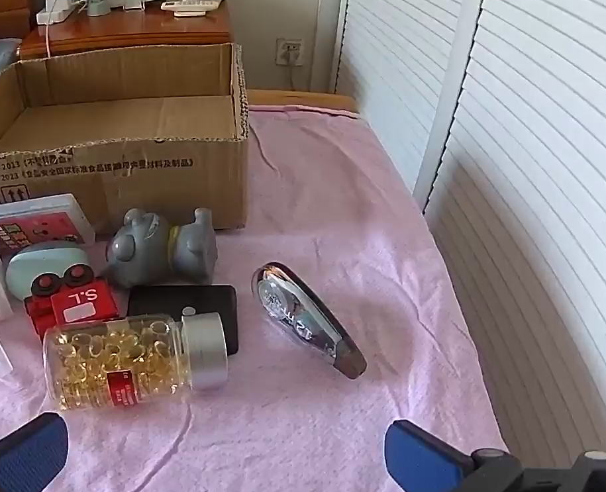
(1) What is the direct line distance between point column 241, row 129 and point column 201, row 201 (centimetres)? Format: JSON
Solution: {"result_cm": 5.7}
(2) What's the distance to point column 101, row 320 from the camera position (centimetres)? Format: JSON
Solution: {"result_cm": 25.7}
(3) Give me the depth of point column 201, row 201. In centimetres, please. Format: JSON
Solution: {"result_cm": 33.7}
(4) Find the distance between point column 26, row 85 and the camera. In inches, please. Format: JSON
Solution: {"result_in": 18.7}
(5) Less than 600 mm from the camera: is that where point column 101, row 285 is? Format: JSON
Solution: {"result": true}
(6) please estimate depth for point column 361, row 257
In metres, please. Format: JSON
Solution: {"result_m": 0.363}
